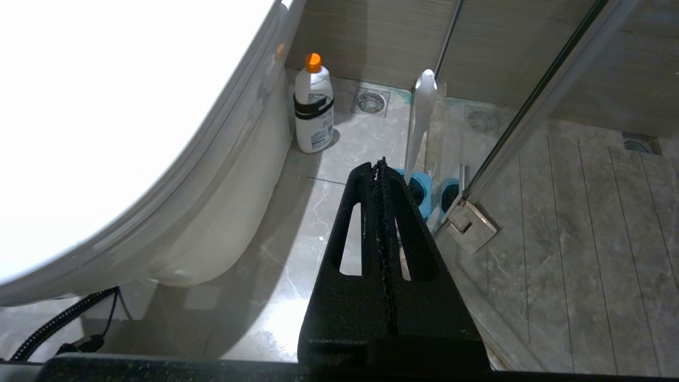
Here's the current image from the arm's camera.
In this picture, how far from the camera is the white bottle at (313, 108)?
0.710 metres
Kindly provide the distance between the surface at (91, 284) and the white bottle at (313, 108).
0.493 metres
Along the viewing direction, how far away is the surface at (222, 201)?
0.544 metres
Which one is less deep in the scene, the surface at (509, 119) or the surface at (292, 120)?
the surface at (509, 119)
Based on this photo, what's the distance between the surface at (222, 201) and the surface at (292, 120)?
0.348 metres
